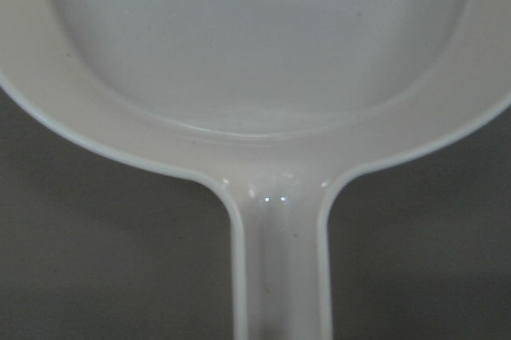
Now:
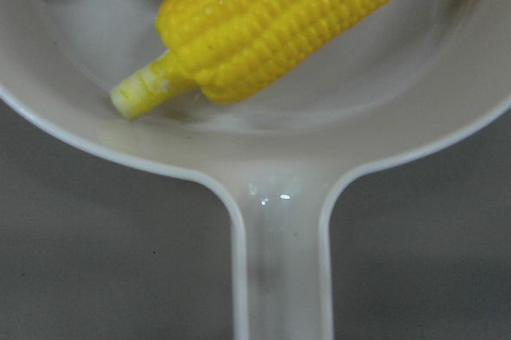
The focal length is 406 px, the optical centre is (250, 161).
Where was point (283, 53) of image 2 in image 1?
moved
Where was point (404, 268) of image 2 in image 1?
[438, 229]
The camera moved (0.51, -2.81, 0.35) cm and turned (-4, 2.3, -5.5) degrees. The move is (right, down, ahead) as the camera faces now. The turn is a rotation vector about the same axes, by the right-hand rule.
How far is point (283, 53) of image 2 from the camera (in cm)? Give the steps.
Same point in image 1: it moved, so can't triangulate
Depth by eye ~ 15.4 cm
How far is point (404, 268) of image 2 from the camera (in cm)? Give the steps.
Same point in image 1: (438, 229)
Lens distortion: small
Corrected for the turn = (438, 229) rotated by (4, -2.3, 5.5) degrees = (411, 216)
Shift in y = 216 - 268 = -52 px
Pixels from centre = 216 - 161 = 55 px
Depth = (focal length * move down - pixels from centre * move ahead) / shift = (406 * (-2.81) - 55 * 0.35) / (-52) = (-1140.86 - 19.25) / (-52) = -1160.11 / (-52) = 22.3 cm
